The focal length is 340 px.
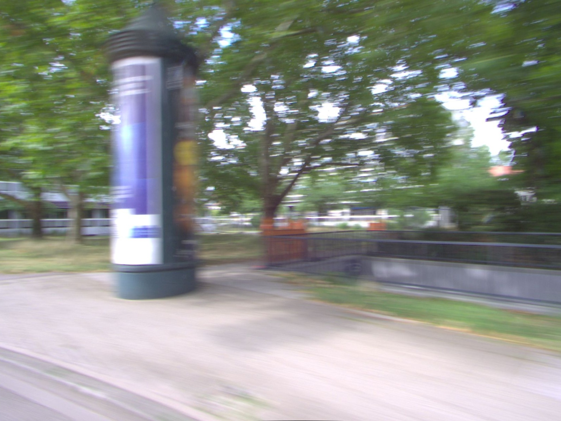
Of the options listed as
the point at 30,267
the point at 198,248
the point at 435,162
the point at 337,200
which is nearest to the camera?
the point at 198,248

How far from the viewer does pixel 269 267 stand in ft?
30.3

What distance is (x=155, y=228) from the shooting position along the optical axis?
600cm

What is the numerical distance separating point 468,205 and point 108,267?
425 inches

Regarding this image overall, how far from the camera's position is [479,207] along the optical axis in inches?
416

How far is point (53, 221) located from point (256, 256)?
3601cm

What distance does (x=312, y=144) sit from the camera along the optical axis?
57.4 ft

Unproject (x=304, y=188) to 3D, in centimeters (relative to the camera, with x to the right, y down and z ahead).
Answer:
(286, -251, 4143)

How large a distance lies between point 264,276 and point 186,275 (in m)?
2.32

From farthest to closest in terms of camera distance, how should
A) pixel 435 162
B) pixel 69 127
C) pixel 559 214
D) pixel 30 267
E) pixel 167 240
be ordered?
pixel 435 162
pixel 30 267
pixel 559 214
pixel 69 127
pixel 167 240

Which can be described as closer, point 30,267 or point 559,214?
point 559,214

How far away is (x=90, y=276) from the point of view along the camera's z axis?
835 cm

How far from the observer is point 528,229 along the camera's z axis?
10405 millimetres

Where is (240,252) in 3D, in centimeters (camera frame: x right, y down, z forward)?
(-175, 175, 1504)

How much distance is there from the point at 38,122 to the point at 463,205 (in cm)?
1187

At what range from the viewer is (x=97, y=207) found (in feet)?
137

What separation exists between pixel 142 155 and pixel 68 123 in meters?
2.60

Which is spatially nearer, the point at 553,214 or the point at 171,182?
the point at 171,182

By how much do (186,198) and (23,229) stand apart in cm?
3931

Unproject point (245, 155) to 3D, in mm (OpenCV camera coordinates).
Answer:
(-2786, -4313, 28281)

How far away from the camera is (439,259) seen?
10.2m

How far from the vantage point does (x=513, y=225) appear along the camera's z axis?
33.3 ft

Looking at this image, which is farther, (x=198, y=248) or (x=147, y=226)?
(x=198, y=248)
